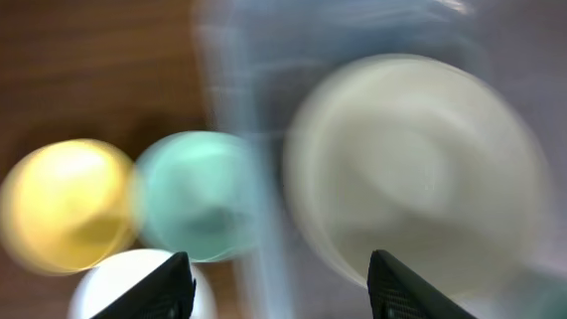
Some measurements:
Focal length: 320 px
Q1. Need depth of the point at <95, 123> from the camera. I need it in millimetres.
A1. Looks like 350mm.

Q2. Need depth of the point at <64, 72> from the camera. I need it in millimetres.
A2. Looks like 353mm.

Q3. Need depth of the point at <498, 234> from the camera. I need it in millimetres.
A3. Looks like 262mm.

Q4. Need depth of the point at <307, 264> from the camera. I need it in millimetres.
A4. Looks like 339mm.

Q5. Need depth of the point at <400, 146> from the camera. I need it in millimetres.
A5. Looks like 318mm.

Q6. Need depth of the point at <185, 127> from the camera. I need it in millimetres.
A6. Looks like 348mm.

